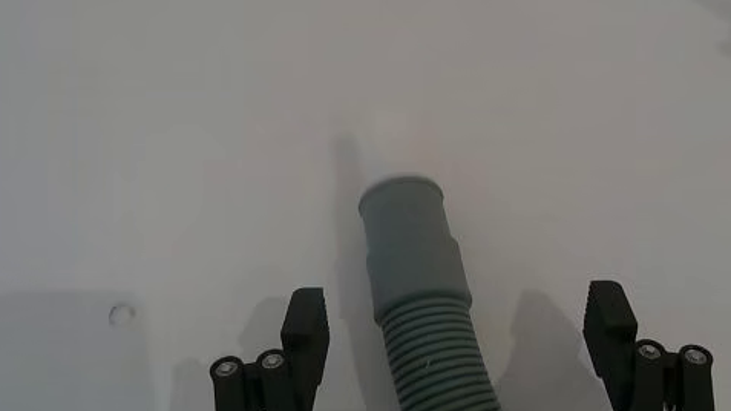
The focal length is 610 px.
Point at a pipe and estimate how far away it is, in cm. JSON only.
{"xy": [437, 362], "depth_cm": 15.4}
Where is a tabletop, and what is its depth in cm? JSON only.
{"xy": [135, 95], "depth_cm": 20.3}
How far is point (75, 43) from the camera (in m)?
0.211
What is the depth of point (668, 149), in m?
0.217
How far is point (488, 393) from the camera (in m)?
0.153
